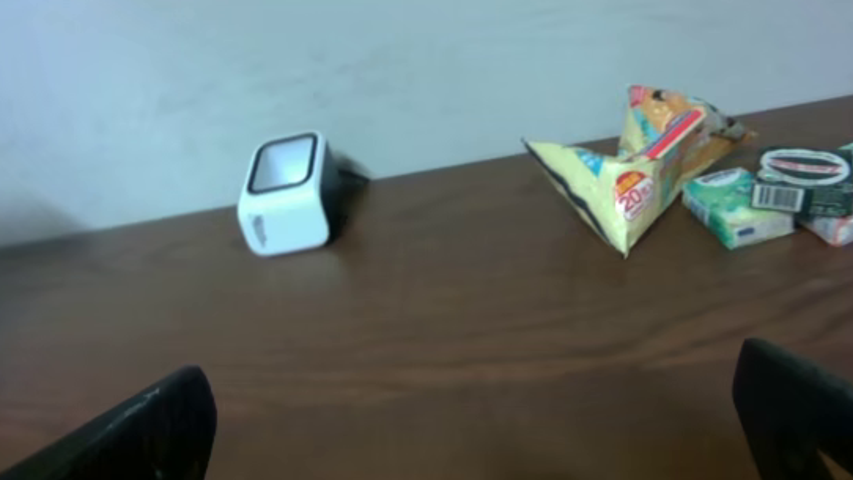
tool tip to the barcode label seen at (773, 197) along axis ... 0.27 m.
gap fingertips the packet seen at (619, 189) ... 0.34 m.
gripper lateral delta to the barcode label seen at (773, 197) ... Right 0.23 m.
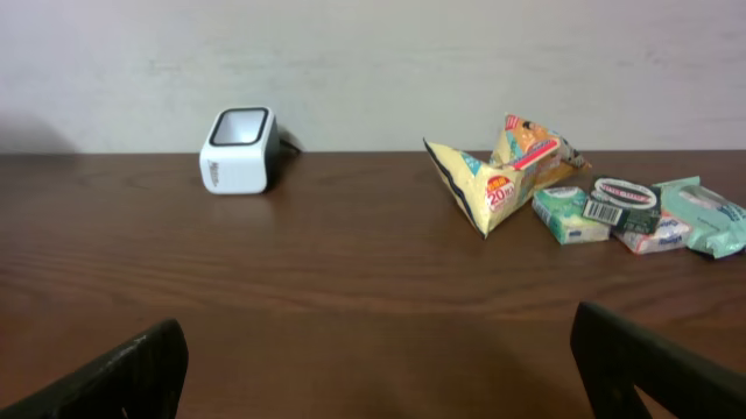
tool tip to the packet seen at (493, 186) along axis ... 0.31 m.
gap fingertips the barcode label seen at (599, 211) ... 0.36 m.
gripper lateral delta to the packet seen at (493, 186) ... Right 0.13 m.
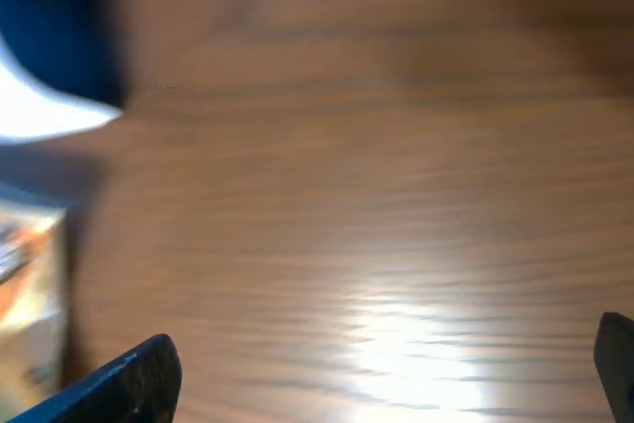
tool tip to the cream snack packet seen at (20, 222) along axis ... 0.12 m.
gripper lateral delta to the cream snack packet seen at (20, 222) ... Left 0.19 m.
